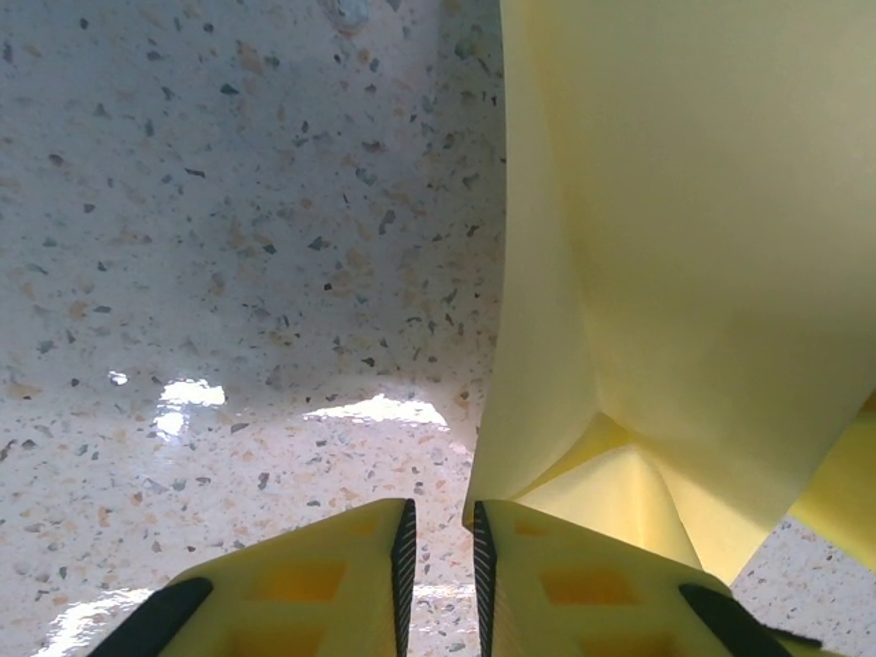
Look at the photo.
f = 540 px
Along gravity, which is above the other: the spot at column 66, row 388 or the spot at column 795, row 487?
The spot at column 795, row 487
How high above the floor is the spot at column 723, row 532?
About 0.015 m
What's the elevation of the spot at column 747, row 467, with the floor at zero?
About 0.019 m
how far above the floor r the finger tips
About 0.030 m
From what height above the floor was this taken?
About 0.103 m
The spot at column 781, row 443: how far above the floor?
About 0.021 m
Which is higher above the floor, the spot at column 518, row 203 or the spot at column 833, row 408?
The spot at column 833, row 408
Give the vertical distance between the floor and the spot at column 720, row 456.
About 0.016 m
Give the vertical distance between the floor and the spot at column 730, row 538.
About 0.016 m
